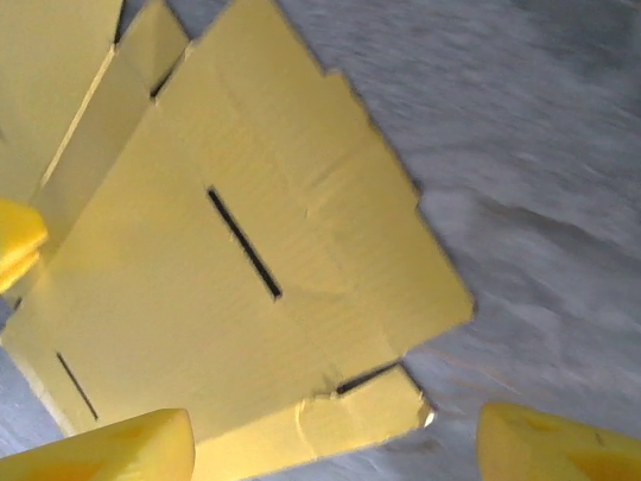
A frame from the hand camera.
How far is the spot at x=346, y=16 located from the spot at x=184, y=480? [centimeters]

12.8 cm or so.

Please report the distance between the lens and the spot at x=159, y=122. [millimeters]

It's roughly 192 mm from the lens.

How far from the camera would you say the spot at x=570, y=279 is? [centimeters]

Roughly 12.7 cm.

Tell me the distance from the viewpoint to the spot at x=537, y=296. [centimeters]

13.3 cm or so.

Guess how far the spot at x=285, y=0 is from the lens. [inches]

5.8 in or so.

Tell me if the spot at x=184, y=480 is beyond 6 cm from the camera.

Yes.

